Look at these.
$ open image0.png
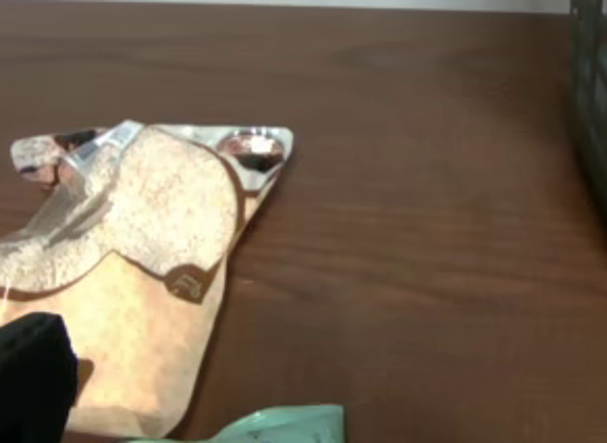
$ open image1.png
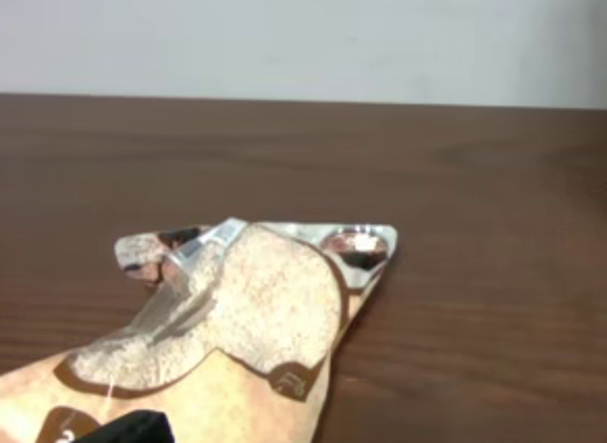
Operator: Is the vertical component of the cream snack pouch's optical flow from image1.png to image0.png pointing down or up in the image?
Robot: up
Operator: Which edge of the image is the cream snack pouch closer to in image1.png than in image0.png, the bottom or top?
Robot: bottom
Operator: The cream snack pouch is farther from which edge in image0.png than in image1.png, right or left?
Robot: right
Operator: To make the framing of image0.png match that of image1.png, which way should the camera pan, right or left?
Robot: left
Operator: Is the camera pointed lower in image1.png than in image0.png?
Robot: no
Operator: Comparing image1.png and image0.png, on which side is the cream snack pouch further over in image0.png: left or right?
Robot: left
